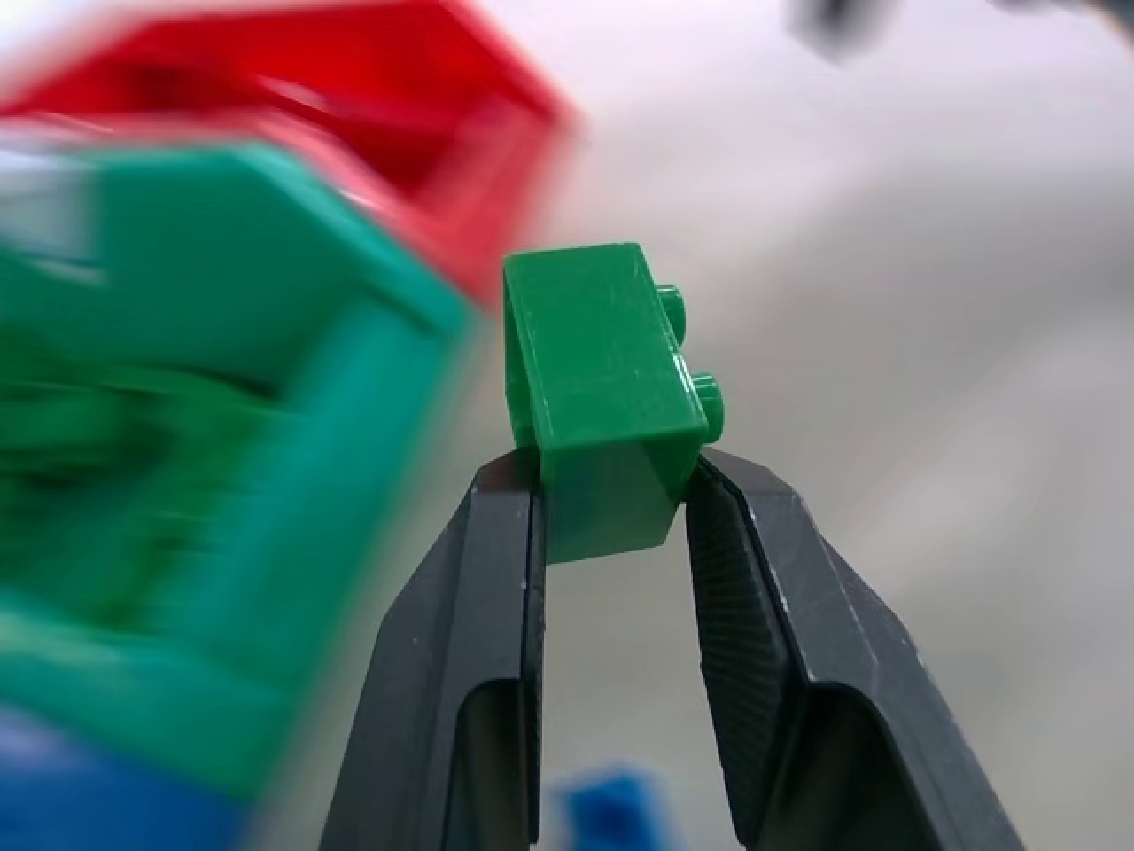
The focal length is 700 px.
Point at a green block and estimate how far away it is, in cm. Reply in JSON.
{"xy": [605, 394], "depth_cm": 8.6}
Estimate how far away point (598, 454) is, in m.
0.084
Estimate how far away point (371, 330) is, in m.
0.171
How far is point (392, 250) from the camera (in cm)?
18.0
